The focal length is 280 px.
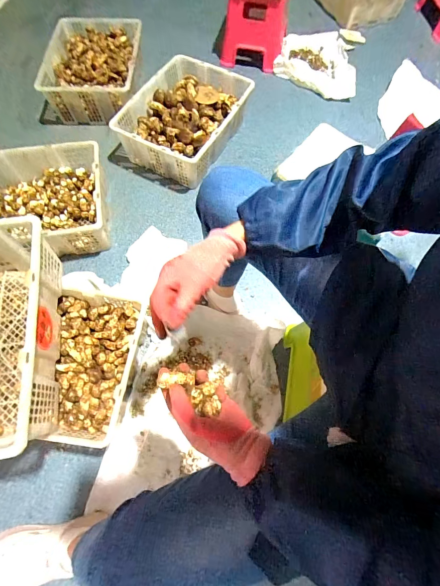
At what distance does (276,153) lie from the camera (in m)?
1.12

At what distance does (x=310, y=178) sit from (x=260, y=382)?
1.929 ft

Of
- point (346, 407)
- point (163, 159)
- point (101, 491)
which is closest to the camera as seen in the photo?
point (346, 407)

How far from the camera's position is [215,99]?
107.3cm

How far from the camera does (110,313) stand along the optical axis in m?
0.76

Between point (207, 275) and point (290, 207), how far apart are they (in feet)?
0.44

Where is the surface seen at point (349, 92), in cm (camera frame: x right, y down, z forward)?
(56.3, -87.3, 123.0)

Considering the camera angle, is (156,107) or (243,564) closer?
(243,564)

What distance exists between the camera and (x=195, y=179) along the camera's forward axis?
1.00 m

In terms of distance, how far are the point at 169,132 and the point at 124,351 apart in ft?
2.52

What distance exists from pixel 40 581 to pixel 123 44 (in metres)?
1.66

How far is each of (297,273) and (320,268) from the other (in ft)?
0.11

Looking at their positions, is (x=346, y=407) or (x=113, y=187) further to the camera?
(x=113, y=187)

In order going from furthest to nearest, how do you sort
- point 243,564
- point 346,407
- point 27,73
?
point 27,73 > point 346,407 > point 243,564

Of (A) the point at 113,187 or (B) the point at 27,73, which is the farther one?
(B) the point at 27,73

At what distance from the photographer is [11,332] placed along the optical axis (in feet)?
2.23

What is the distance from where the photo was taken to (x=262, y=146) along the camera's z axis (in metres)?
1.13

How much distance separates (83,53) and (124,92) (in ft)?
0.96

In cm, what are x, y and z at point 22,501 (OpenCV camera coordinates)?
(-47.6, 50.2, 68.2)

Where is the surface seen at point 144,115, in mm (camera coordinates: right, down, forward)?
(-281, -657, 1048)

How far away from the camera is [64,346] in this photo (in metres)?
0.69

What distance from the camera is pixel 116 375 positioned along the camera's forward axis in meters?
0.69

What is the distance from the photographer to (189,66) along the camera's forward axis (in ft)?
3.46
